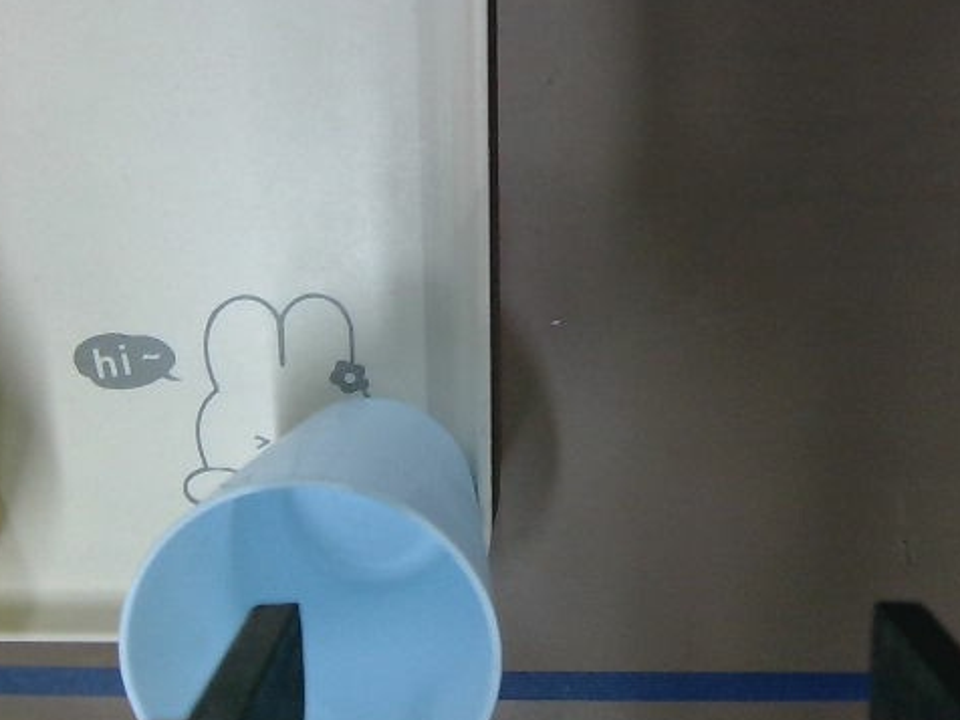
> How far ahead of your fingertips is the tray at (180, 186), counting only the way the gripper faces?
4.0 inches
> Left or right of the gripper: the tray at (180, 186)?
left
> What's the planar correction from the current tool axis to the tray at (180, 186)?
4.2 inches to the left, then 2.9 inches up
